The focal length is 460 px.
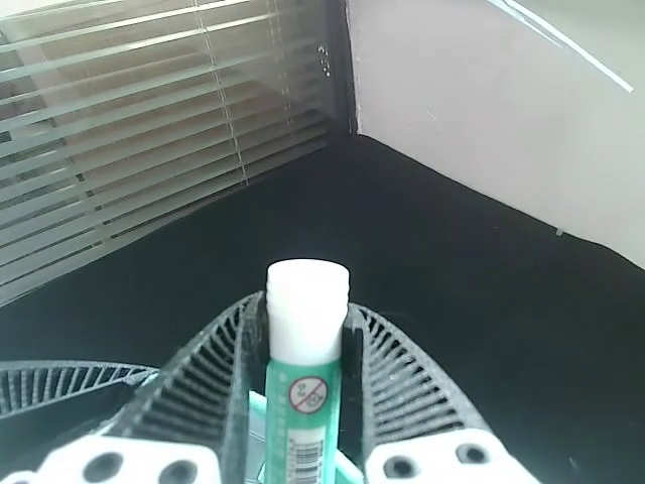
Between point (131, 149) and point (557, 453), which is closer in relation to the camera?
point (557, 453)

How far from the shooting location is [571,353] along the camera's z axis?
0.448 metres

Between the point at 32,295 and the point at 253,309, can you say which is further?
the point at 32,295

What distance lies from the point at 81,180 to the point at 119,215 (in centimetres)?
7.2

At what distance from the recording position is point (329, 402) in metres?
0.122

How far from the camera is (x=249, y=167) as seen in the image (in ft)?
2.464

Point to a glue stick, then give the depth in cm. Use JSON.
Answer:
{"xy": [304, 352], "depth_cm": 11.6}

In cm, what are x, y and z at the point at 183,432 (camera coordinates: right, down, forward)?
(-2.5, 3.6, 8.4)

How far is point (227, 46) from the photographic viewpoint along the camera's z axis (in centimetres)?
64.3

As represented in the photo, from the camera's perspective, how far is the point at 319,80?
0.754 metres

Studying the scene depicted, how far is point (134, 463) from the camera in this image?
7.2 cm

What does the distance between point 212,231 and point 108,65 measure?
264 millimetres

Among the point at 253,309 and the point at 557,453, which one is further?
the point at 557,453

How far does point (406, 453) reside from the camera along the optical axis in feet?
0.253

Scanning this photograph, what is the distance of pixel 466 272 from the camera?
21.99 inches

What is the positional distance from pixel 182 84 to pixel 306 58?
0.203 meters

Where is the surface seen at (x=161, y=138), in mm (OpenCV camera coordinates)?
(-221, -139, 646)

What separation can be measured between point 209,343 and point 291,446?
0.134 ft
